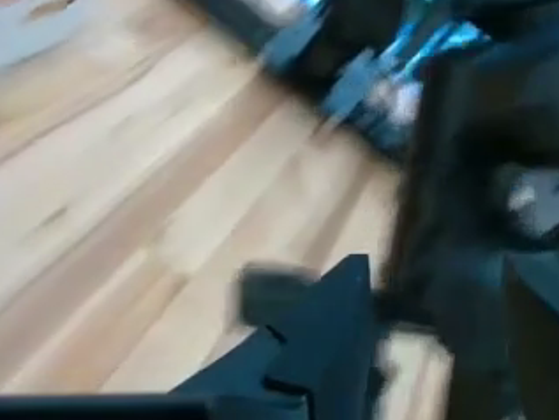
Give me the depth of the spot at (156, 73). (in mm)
Around 588mm
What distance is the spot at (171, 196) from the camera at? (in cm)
Around 50.7cm
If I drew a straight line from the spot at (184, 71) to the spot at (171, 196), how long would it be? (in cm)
Around 16.8cm
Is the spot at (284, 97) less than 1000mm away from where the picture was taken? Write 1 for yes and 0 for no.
1
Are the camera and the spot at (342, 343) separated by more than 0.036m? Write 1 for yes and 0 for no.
1
